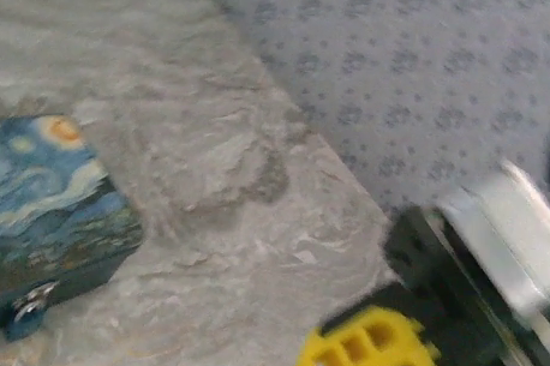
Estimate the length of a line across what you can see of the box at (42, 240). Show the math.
Real size ≈ 15.7 cm
Edges: (42, 117), (42, 322)
Size in the image = 322 − 117 = 205 px
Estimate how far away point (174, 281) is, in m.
0.457
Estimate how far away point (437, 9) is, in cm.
69.6
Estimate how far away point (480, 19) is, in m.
0.676
